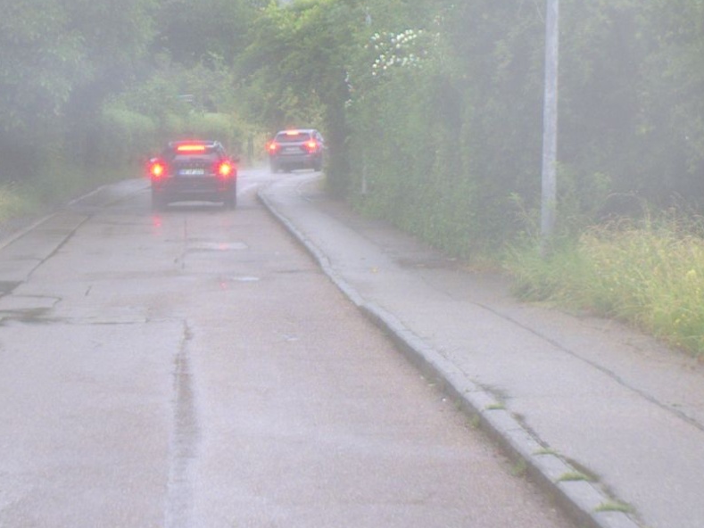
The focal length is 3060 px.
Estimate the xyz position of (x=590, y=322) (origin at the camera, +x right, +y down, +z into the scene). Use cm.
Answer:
(183, 45, 2361)

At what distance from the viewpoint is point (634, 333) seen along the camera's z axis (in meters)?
22.5

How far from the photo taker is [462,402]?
18608 mm

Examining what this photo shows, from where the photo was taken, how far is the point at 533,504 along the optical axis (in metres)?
13.3

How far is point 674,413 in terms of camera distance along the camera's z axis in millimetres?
16697

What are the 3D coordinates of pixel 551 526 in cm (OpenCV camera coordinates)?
(83, 109, 1279)

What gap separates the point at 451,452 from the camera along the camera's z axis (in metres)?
15.8

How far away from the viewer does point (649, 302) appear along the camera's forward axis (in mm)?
24202

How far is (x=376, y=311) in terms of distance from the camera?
2818 centimetres

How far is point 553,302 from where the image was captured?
26540 millimetres

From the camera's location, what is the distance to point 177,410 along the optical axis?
18131mm
